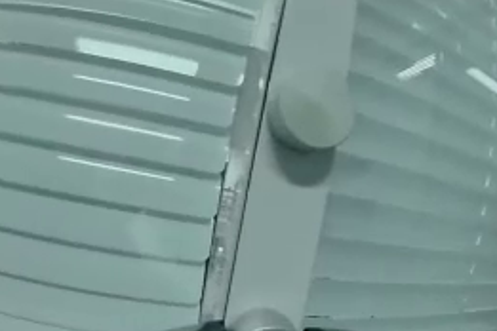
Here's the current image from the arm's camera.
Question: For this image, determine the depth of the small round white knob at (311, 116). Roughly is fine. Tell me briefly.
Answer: The small round white knob at (311, 116) sits 10 cm from the camera.

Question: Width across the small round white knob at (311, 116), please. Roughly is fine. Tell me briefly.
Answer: The small round white knob at (311, 116) is approximately 3 cm in width.

